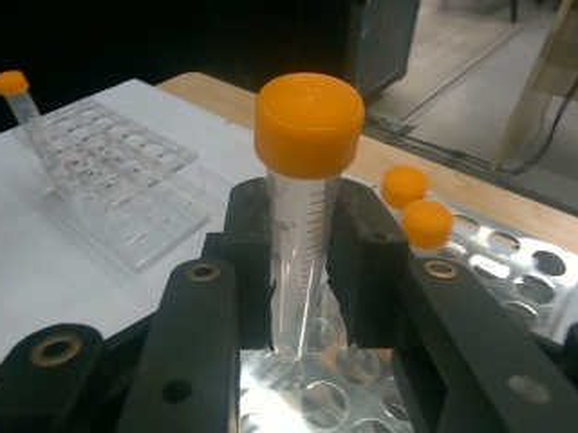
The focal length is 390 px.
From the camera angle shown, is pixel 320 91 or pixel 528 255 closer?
pixel 320 91

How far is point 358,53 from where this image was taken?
5.082ft

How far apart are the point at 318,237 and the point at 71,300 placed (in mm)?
267

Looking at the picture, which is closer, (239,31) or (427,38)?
(239,31)

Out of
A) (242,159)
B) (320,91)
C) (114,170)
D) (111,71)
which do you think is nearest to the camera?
(320,91)

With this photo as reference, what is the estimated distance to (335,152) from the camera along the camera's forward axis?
6.8 centimetres

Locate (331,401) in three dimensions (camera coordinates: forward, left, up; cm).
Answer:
(16.5, -1.8, -7.8)

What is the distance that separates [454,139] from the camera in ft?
5.716

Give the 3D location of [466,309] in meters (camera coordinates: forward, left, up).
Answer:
(0.064, -0.029, -0.015)

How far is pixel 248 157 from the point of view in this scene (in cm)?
42.2

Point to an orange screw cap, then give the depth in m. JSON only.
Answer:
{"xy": [307, 128], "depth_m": 0.064}

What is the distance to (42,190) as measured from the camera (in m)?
0.380

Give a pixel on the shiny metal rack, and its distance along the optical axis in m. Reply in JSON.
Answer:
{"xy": [512, 262], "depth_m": 0.221}

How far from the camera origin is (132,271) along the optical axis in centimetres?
30.8

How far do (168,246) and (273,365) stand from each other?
17.9 cm

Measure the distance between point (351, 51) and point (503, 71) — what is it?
1.283 meters

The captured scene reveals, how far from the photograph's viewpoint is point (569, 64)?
1.199 m

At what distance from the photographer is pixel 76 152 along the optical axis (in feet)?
1.010

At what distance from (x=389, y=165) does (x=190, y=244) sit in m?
0.242
